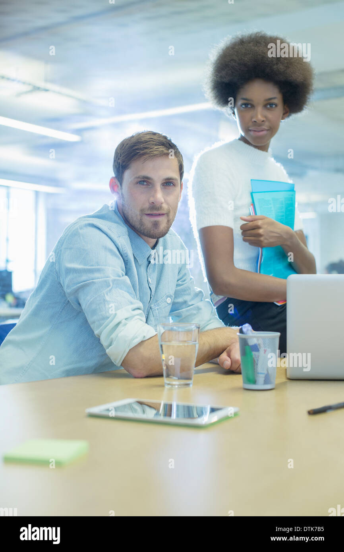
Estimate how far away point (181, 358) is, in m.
1.02
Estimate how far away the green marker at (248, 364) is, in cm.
99.3
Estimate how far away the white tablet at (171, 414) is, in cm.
76.8
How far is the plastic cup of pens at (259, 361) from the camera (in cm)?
98.7
